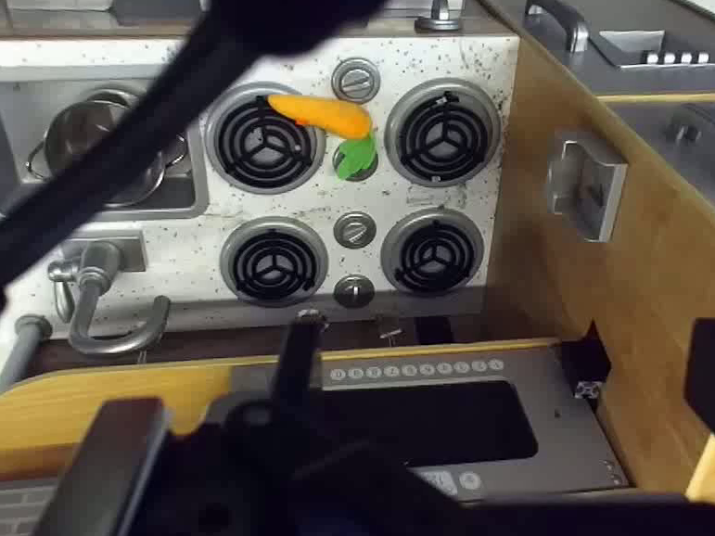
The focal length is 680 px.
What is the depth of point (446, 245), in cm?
85.4
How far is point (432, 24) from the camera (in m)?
0.746
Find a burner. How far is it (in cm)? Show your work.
Location: (441, 127)
Opposite edges: (387, 133), (495, 133)
Size in pixels = 495 - 387 = 108 px
Real size ~ 12.2 cm
Depth = focal length * real size / size in pixels = 680 * 12.2 / 108 = 76.8 cm
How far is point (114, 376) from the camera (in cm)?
62.9
